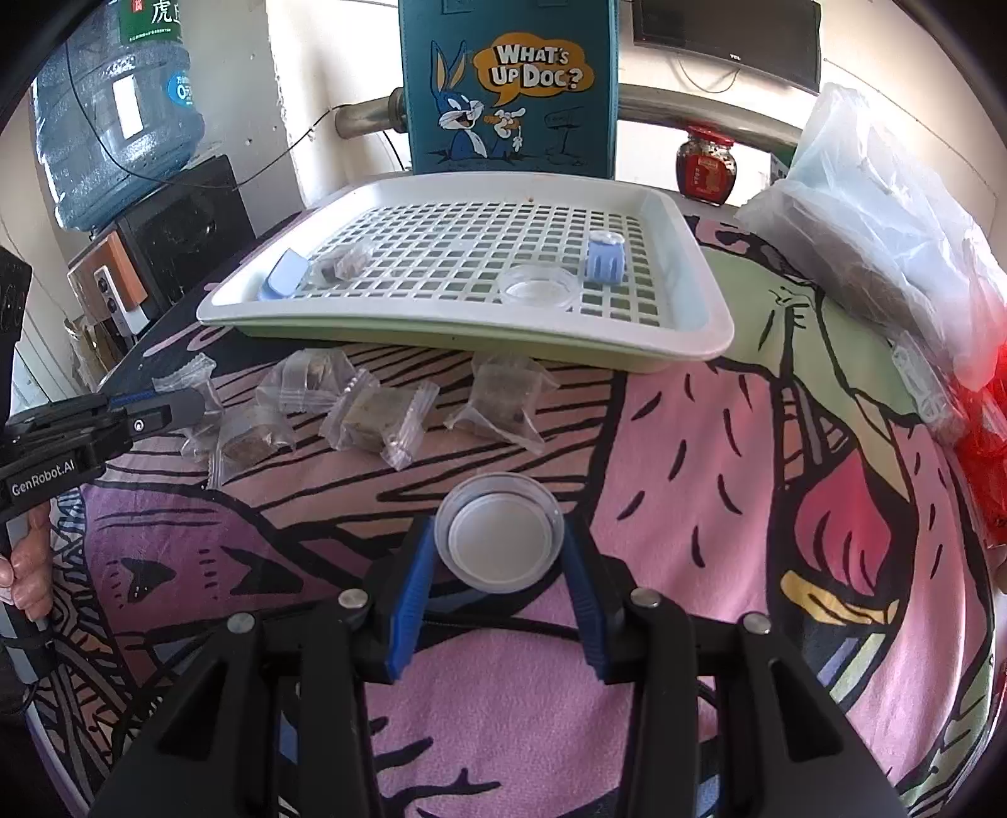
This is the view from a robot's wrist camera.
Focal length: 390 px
<question>Does the translucent round plastic lid surpass 7 cm in width?</question>
<answer>no</answer>
<question>the depth at the printed cloth? Tell me briefly.</question>
<answer>The printed cloth sits about 14.6 cm away.</answer>
